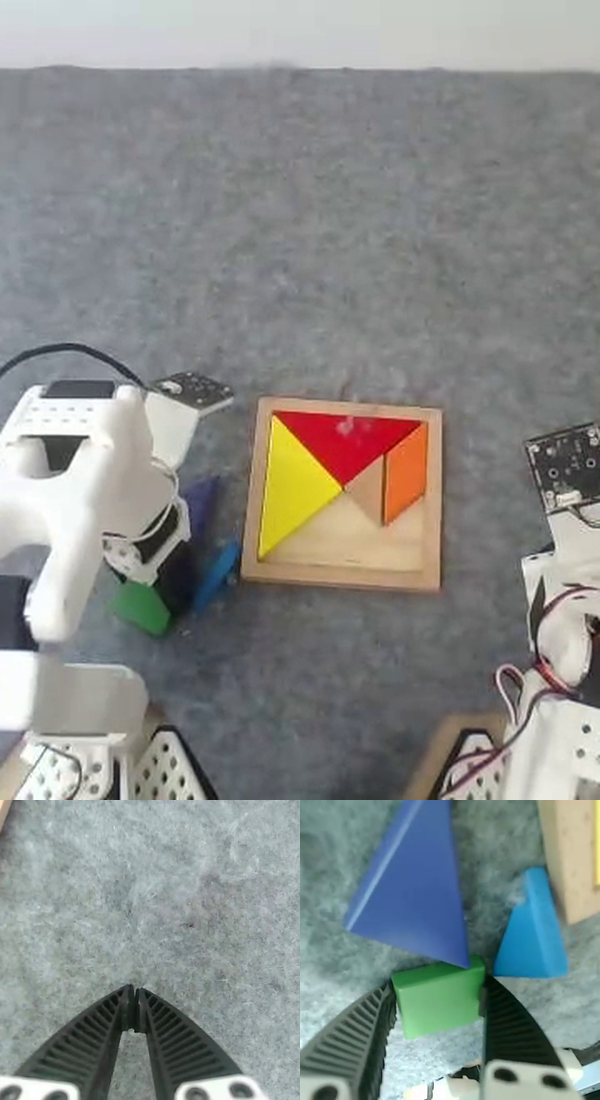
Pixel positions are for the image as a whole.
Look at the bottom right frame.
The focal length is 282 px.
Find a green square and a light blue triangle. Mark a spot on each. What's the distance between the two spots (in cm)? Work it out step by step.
Green square: pixel (438, 997), depth ≈ 11.0 cm
Light blue triangle: pixel (531, 931), depth ≈ 9.2 cm
Difference across the image ≈ 3.8 cm
Depth difference = 11.0 − 9.2 = 1.8 cm
Distance = √(difference across the image² + depth difference²) = √(3.8² + 1.8²) = 4.2 cm
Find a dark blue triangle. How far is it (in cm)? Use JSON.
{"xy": [413, 894], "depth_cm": 7.7}
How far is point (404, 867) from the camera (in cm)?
7.1
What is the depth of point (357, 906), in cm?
7.8
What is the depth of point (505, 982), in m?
0.127
